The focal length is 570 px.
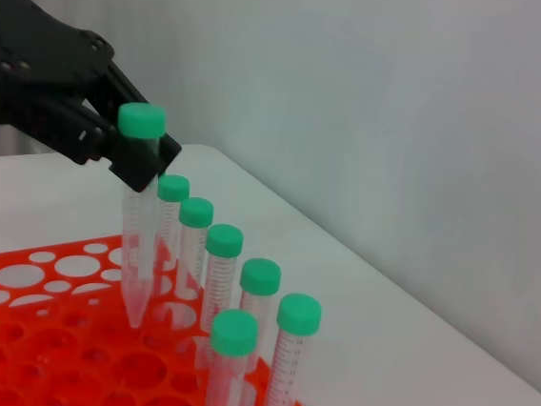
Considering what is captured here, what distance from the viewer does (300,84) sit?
59.3 centimetres

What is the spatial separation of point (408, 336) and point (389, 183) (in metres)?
0.139

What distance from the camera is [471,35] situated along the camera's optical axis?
0.428 metres

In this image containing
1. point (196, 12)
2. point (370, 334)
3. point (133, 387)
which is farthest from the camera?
point (196, 12)

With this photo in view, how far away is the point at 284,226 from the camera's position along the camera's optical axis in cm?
57.1

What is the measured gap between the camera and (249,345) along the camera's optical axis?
25.5 centimetres

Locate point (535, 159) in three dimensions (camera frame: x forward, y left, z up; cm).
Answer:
(40.5, -18.4, 3.0)

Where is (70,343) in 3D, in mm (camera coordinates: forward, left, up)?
(338, 117, -82)

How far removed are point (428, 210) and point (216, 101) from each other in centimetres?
33.9

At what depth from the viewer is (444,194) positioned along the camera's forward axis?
0.470 meters

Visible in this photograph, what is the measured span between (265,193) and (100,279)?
0.272 meters

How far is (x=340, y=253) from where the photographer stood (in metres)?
0.543

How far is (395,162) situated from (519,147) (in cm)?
11.5

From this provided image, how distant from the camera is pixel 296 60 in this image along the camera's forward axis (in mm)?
592

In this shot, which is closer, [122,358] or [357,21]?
[122,358]

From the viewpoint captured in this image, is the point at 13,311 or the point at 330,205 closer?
the point at 13,311

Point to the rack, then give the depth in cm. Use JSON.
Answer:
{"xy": [22, 353], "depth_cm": 32.5}

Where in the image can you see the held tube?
(137, 257)

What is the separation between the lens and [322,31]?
557mm
